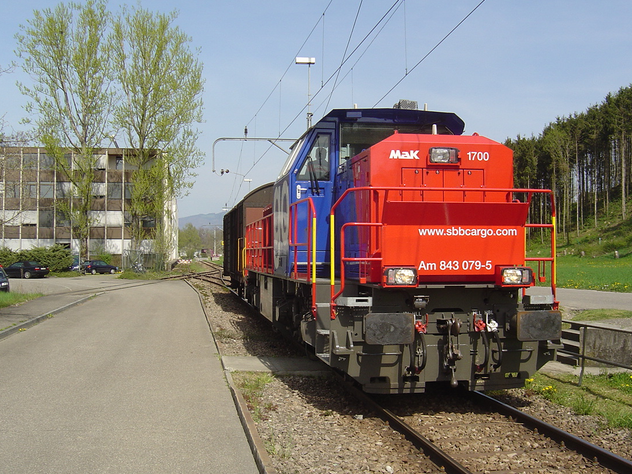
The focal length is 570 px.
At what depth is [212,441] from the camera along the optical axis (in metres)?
5.61

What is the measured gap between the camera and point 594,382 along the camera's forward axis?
26.5 feet

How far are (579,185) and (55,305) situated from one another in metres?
60.8

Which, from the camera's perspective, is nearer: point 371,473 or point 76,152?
point 371,473

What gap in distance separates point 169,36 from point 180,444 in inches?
1498

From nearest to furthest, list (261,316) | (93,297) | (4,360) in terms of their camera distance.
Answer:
(4,360) < (261,316) < (93,297)

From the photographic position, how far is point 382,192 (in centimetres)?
643

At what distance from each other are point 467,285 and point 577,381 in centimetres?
332

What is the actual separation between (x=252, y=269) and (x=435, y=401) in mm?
6191

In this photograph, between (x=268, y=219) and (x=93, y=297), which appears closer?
(x=268, y=219)

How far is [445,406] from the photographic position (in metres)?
6.78

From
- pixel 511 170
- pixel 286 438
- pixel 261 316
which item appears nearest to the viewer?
pixel 286 438

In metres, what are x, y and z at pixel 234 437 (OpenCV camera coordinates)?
(-0.82, 2.04, 5.74)

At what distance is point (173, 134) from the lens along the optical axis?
130ft

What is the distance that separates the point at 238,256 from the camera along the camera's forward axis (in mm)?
17597

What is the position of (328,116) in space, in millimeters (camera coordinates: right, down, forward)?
(182, -1685, 7891)

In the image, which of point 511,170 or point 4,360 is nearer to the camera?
point 511,170

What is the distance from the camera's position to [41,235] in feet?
181

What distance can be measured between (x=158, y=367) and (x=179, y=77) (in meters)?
33.5

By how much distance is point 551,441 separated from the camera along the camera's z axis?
547cm

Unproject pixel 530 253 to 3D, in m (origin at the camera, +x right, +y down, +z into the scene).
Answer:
(20.43, 1.60, 53.89)

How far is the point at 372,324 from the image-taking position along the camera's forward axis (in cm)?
576

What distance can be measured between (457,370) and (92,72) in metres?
40.7
